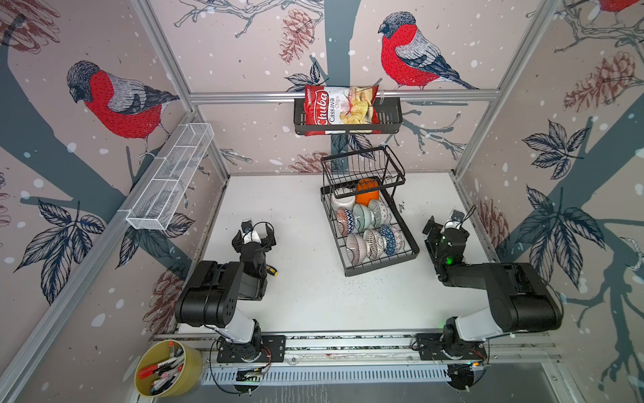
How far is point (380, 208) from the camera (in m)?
0.948
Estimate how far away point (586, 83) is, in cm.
62.7
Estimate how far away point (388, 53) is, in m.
0.867
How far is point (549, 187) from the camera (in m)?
0.732
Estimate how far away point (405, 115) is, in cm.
103.7
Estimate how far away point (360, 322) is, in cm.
80.9
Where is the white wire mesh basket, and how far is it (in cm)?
(156, 206), 71.7 cm
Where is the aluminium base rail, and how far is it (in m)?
(360, 357), 0.735 m
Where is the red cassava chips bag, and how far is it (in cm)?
(323, 105), 89.6 cm
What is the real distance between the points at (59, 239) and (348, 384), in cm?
78.6
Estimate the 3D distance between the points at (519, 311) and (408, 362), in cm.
41.6
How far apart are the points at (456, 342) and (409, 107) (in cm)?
82.8
